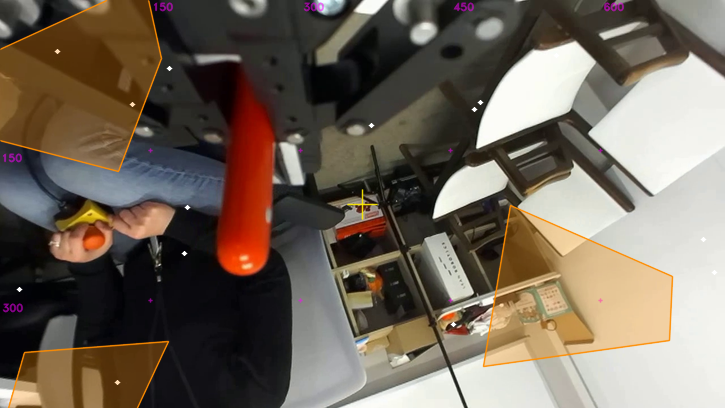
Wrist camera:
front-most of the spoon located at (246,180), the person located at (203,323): the spoon
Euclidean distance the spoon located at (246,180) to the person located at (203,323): 92 cm
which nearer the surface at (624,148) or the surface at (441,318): the surface at (624,148)
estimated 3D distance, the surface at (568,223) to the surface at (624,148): 53 cm
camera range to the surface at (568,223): 197 cm
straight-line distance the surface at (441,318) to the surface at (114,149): 161 cm
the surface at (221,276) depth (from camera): 102 cm
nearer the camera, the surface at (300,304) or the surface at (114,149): the surface at (114,149)
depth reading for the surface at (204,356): 90 cm
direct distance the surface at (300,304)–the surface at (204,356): 35 cm
